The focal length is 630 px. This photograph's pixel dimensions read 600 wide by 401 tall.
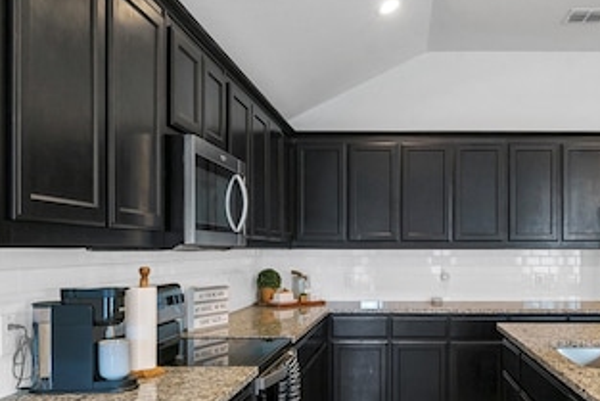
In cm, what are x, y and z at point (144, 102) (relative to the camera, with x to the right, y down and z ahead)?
(-51, -33, 231)

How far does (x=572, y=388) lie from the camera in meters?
1.83

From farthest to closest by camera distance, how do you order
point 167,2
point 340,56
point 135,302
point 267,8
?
point 340,56
point 267,8
point 167,2
point 135,302

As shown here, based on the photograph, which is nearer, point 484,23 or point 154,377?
point 154,377

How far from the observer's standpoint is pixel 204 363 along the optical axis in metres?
2.46

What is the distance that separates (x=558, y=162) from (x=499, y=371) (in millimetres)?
1688

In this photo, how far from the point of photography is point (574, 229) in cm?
467

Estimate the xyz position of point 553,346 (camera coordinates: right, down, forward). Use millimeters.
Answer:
(1088, 626, 2546)

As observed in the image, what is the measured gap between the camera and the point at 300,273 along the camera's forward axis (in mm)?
5146

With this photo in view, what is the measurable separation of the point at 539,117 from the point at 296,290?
2.50m

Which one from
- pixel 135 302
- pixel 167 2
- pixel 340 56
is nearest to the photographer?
pixel 135 302

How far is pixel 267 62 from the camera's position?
3.84m

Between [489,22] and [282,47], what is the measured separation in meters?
1.77

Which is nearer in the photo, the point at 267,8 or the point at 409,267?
the point at 267,8

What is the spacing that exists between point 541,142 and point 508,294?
128cm

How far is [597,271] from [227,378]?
12.8 feet

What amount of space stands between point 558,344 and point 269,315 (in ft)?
6.96

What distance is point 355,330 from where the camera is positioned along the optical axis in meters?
4.58

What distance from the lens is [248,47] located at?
11.5ft

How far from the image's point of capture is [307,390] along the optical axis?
3.64m

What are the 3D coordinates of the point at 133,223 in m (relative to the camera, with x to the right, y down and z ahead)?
(-0.53, 0.08, 2.18)

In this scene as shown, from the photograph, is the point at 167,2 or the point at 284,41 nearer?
the point at 167,2

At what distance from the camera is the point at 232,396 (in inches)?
79.1
